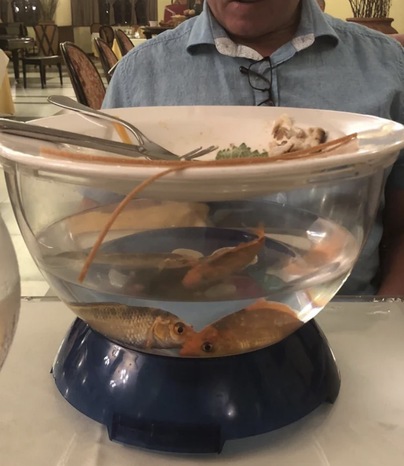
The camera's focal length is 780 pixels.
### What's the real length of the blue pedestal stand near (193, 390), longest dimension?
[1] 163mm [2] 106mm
1

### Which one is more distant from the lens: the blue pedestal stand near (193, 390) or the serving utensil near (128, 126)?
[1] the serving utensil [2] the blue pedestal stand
1

